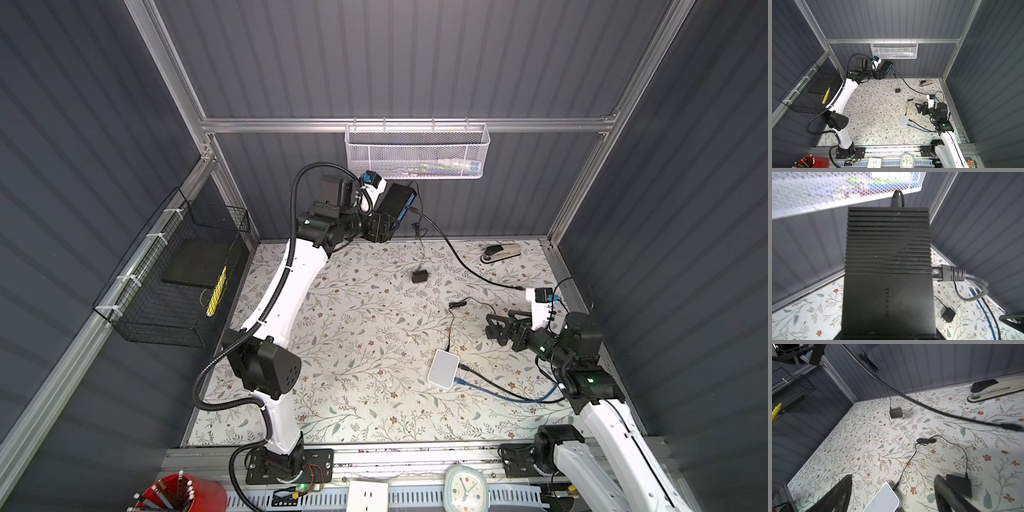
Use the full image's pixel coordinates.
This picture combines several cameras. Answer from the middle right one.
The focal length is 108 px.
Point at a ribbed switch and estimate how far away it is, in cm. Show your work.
Position in the image: (887, 271)
Endpoints: (844, 285), (932, 285)
Apparent size = 932 - 844 = 88 px
Actual size: about 6.3 cm
Distance = focal length * actual size / apparent size = 108 * 6.3 / 88 = 7.7 cm
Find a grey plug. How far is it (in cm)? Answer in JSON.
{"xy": [949, 272], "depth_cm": 9.1}
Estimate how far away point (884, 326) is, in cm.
7.3
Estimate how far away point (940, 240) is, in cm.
73.9
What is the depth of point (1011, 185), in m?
0.42
